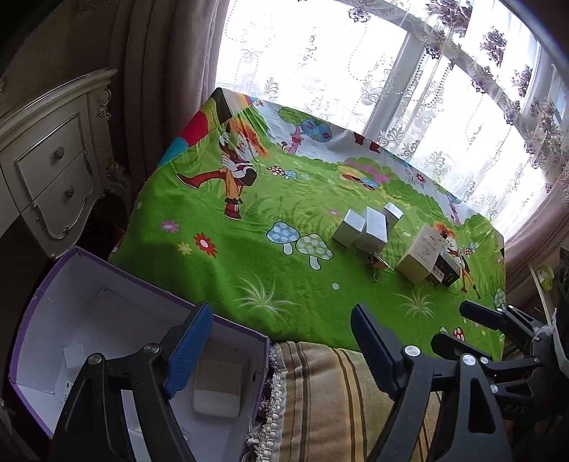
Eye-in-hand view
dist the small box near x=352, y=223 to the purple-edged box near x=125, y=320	0.39 m
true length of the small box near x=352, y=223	0.06 m
